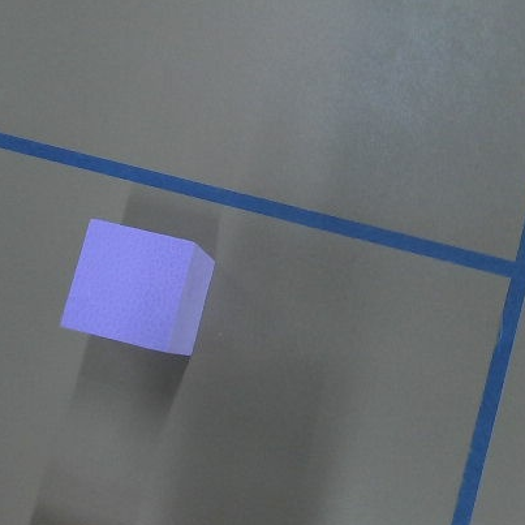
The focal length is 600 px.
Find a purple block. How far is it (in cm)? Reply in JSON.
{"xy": [140, 284], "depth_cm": 32.2}
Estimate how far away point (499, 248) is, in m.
0.37
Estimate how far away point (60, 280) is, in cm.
39.0
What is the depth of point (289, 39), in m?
0.40
